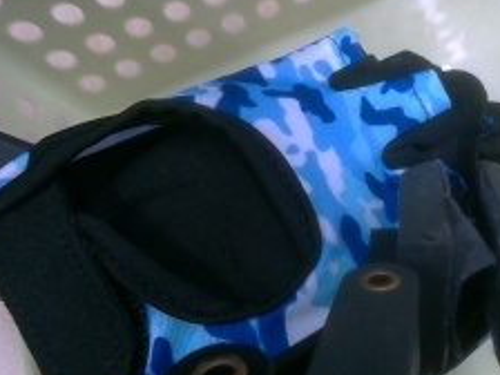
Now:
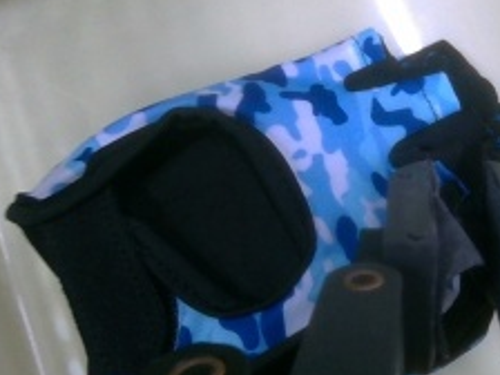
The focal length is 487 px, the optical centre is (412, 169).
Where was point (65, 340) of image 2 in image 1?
hidden
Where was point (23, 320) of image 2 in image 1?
hidden
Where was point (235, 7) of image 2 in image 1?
hidden
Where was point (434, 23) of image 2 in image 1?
hidden
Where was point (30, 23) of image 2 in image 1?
hidden
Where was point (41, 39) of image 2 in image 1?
hidden
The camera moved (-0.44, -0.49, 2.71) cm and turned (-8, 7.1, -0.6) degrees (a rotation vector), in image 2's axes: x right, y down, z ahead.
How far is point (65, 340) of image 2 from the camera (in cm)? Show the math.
Match in image 1: hidden, so can't triangulate
Estimated depth ≈ 14.2 cm
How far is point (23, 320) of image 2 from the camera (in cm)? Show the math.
Match in image 1: hidden, so can't triangulate
Estimated depth ≈ 14.3 cm
